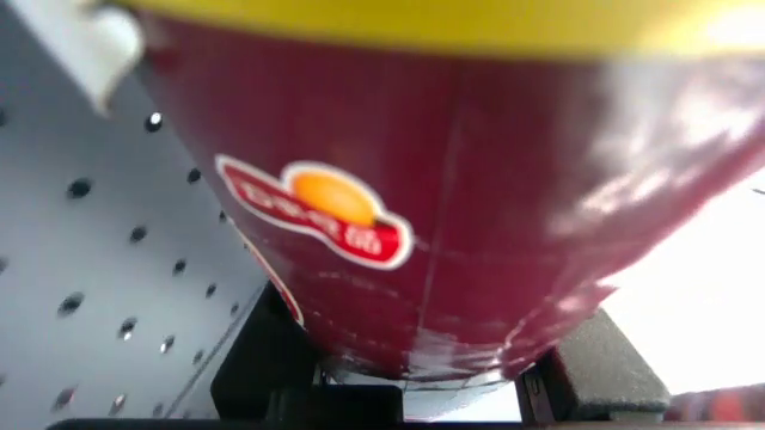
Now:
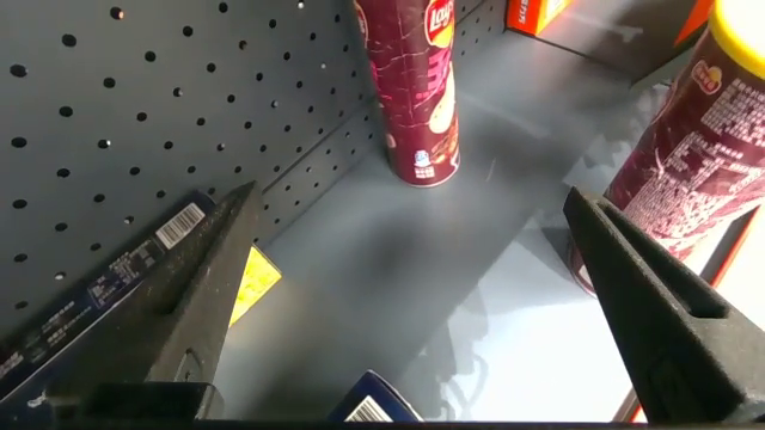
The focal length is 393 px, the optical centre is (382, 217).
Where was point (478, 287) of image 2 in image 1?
out of view
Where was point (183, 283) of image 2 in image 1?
on the gripper
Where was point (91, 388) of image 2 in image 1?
on the gripper
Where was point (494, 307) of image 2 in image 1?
out of view
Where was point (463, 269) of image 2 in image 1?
out of view
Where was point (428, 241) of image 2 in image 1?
out of view
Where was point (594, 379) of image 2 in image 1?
out of view
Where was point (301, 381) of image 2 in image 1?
out of view
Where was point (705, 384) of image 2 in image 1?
on the gripper
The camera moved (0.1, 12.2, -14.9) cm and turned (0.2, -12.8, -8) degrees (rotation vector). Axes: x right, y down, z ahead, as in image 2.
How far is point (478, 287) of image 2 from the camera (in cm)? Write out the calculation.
In image 1: out of view, so can't triangulate
Depth by eye ≈ 30.4 cm
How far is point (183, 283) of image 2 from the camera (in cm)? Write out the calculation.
In image 1: it moves with the camera, so can't triangulate
Depth by eye ≈ 8.5 cm
